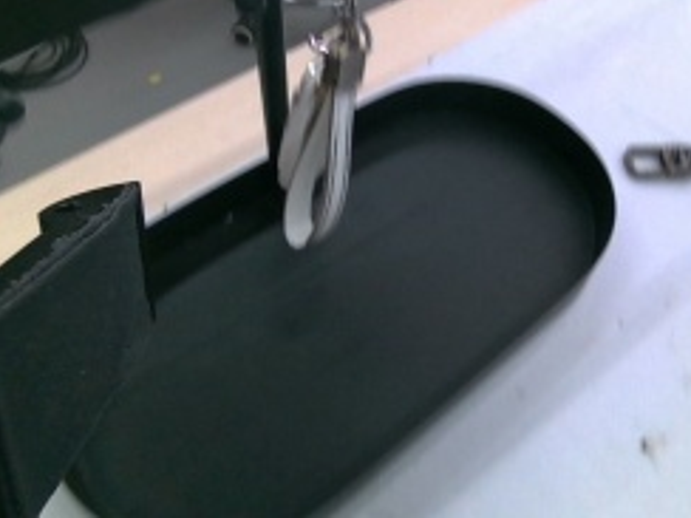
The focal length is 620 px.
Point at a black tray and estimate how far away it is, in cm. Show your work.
Position in the image: (315, 346)
Edges: (218, 187), (420, 420)
Size in the image = sqrt((420 - 218)**2 + (420 - 187)**2) = 308 px
Real size ~ 15.2 cm
Distance from the camera = focal length * real size / size in the image = 620 * 15.2 / 308 = 30.6 cm
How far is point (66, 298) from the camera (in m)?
0.069
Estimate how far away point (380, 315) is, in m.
0.305
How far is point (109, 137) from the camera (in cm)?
122.2
